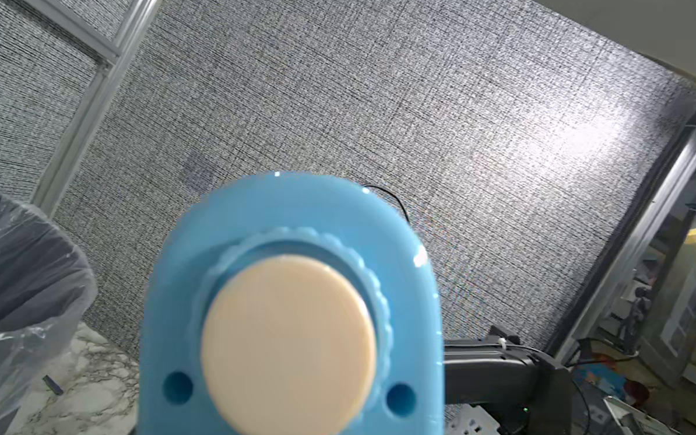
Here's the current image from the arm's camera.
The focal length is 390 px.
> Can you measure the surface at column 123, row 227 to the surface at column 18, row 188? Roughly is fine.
About 8 inches.
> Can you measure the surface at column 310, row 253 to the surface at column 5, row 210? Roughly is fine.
About 14 inches.
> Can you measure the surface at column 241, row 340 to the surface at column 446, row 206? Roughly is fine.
About 29 inches.
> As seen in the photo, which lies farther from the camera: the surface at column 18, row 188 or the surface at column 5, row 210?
The surface at column 18, row 188.
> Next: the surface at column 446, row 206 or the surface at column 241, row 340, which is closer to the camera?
The surface at column 241, row 340.
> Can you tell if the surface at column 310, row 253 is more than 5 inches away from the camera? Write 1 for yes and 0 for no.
0
